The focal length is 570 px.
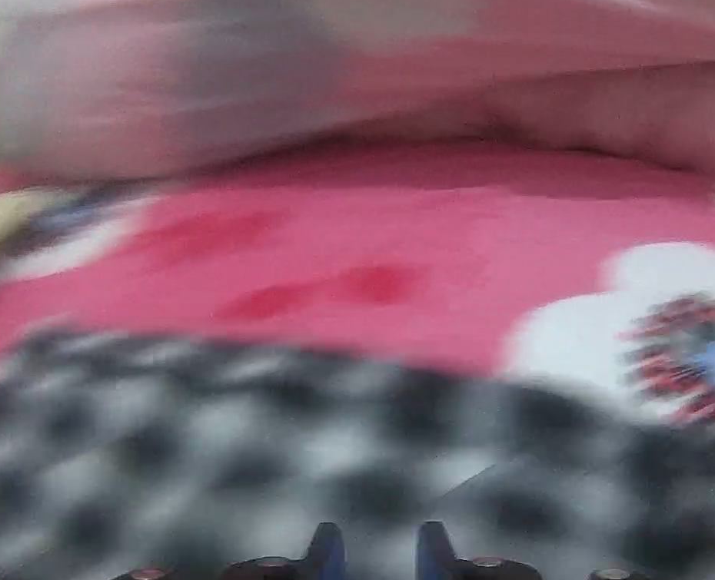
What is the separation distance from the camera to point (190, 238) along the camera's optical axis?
46.1 centimetres

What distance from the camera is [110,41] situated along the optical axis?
43.9 cm

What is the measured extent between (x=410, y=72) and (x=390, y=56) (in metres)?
0.02

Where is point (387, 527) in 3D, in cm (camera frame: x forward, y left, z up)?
(21.8, -1.2, -9.6)

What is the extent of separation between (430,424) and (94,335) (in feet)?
0.79

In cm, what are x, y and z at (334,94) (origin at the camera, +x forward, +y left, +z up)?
(43.9, 1.9, 15.6)

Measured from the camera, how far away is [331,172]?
1.661 feet

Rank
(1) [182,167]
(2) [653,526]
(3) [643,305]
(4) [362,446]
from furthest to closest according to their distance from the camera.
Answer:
(1) [182,167]
(3) [643,305]
(4) [362,446]
(2) [653,526]

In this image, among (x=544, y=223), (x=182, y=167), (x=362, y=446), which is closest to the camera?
(x=362, y=446)

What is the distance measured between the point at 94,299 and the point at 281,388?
21.3 cm

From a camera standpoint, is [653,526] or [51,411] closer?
[653,526]

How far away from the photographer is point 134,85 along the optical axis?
45.3 centimetres

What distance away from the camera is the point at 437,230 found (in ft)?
1.36

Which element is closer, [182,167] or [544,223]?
[544,223]

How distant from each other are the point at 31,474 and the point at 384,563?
199 mm

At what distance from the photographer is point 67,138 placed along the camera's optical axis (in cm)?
51.4

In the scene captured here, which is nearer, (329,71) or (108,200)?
(329,71)

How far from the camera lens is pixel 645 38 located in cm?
34.6

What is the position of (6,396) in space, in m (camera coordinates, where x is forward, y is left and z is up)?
(0.314, 0.225, -0.057)

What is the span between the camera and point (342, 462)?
0.819 feet

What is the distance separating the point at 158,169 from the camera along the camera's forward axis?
528mm

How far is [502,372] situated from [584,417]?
0.190 ft

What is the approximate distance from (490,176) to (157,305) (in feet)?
0.93
